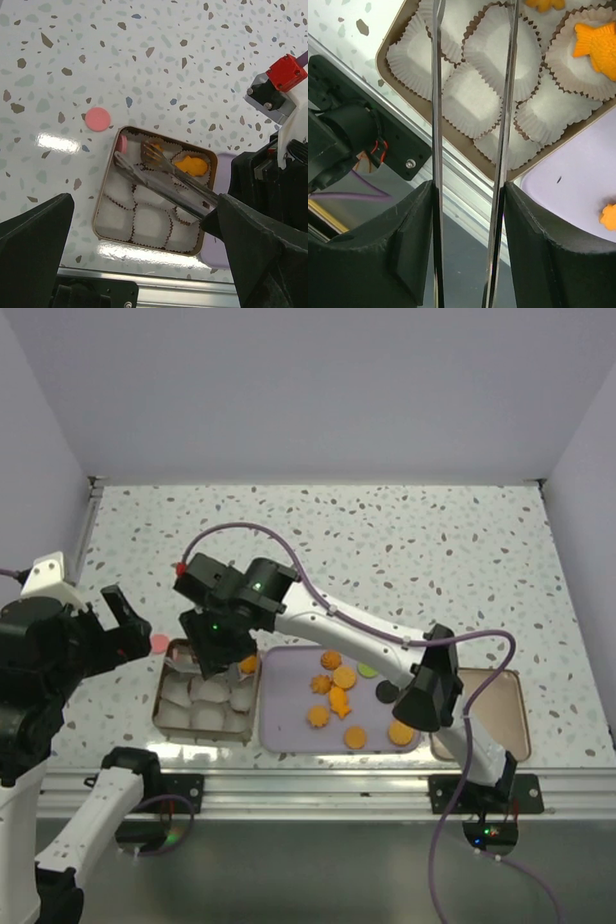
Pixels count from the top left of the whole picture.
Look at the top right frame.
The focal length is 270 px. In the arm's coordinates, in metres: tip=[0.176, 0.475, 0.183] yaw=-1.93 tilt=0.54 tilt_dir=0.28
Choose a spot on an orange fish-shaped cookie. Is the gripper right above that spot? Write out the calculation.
Orange fish-shaped cookie: pixel (607, 48)
Where the gripper would land: (518, 113)
Error right in the image ~ 0.070 m
Error up in the image ~ 0.064 m
Image right, in the arm's axes = (cos(yaw), sin(yaw)) = (cos(-1.93), sin(-1.93)) = (-0.352, -0.936)
Image up, in the arm's axes = (-sin(yaw), cos(yaw)) = (0.936, -0.352)
Move = error right * image right + error up * image up = 0.070 * (-0.352, -0.936) + 0.064 * (0.936, -0.352) = (0.035, -0.088) m
Target = tip + move = (0.176, 0.475) + (0.035, -0.088) = (0.211, 0.387) m
Length of the move = sqrt(0.035**2 + (-0.088)**2) = 0.095 m
Lined up (within 0.02 m)? 0.095 >= 0.02, so no
